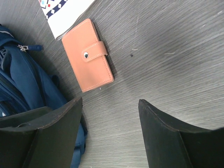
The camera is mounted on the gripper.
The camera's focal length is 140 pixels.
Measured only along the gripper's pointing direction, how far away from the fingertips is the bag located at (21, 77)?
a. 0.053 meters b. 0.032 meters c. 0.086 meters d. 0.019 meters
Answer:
c
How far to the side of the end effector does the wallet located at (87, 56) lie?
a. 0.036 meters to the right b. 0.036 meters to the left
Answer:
b
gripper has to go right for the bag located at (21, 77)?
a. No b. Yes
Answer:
a
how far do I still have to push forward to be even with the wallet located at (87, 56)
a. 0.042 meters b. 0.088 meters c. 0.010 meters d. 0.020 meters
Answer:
b
